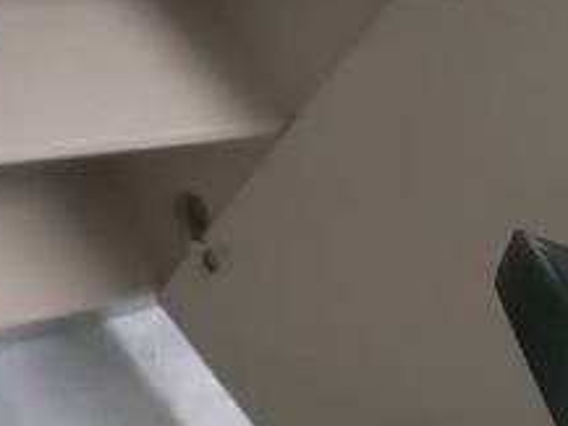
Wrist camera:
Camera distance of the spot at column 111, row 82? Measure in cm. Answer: 77.3 centimetres.
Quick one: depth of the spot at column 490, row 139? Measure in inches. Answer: 28.6 inches.
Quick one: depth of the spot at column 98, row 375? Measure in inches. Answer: 39.8 inches.
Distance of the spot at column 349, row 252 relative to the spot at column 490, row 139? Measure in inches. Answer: 6.9 inches.
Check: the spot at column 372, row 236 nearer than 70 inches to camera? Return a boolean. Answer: True
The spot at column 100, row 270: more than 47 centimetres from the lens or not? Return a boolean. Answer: True
